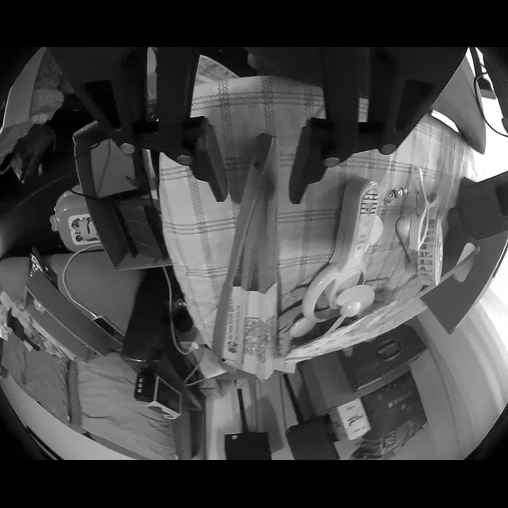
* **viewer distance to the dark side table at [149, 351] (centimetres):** 31.3
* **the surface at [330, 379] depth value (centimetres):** 54.8
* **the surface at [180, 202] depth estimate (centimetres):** 13.9
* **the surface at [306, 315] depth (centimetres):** 18.6
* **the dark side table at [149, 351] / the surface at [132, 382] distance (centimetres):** 42.7
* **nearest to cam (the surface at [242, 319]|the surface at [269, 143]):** surface at [269, 143]
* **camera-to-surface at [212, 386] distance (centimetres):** 64.9
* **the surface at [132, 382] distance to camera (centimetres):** 49.1
